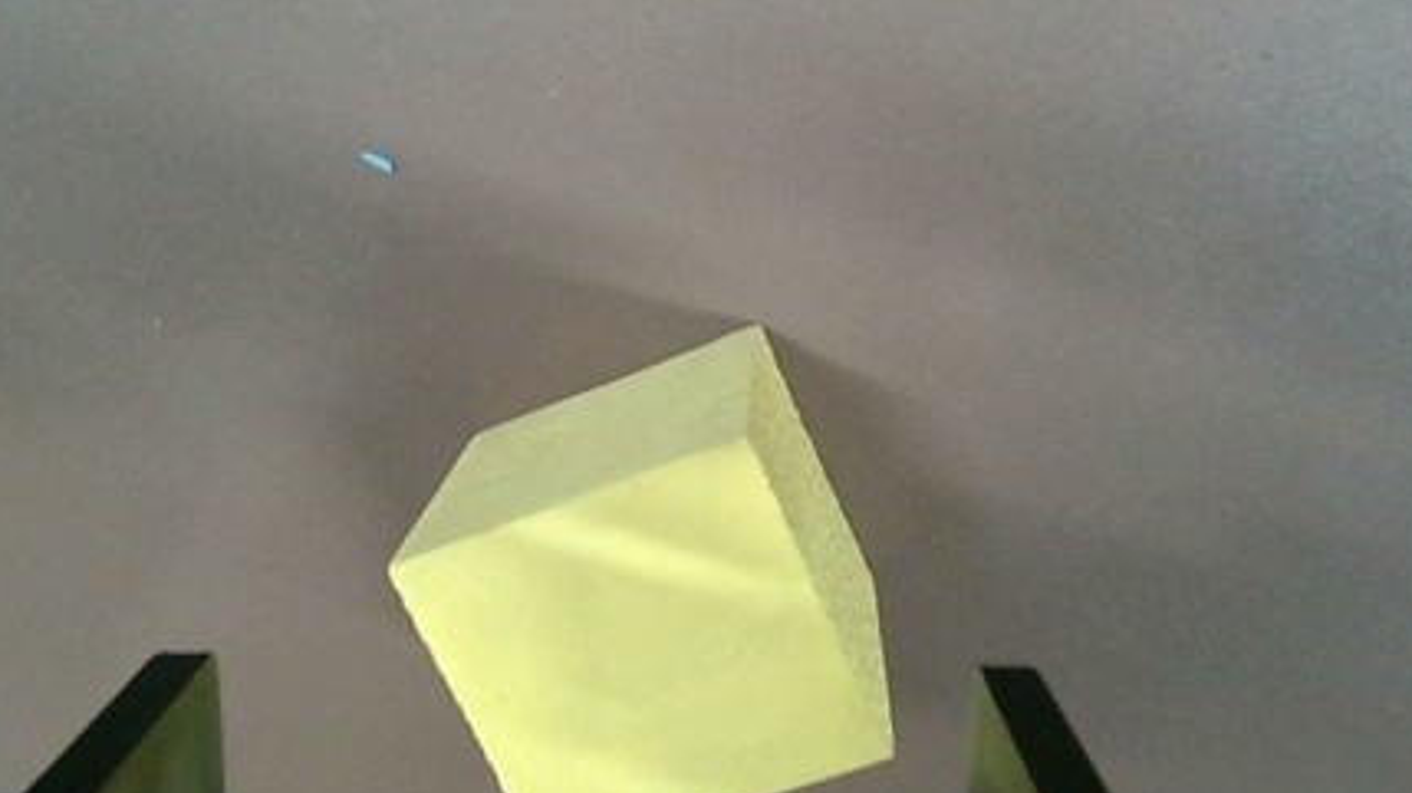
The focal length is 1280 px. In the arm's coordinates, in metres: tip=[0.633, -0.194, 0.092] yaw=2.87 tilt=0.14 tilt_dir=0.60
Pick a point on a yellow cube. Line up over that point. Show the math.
Yellow cube: at (646, 587)
Where the gripper would land: (635, 592)
Error right in the image ≈ 0.002 m
Error up in the image ≈ 0.001 m
Image right, in the arm's axes = (cos(yaw), sin(yaw)) = (cos(2.87), sin(2.87)) = (-0.963, 0.268)
Image up, in the arm's axes = (-sin(yaw), cos(yaw)) = (-0.268, -0.963)
Move = error right · image right + error up · image up = 0.002 · (-0.963, 0.268) + 0.001 · (-0.268, -0.963) = (-0.002, 0.000) m
New position = tip + move = (0.633, -0.194) + (-0.002, 0.000) = (0.631, -0.194) m
Length of the move = √((-0.002)² + 0.000²) = 0.002 m
Lined up to begin with (within 0.02 m)? 0.002 < 0.02, so yes
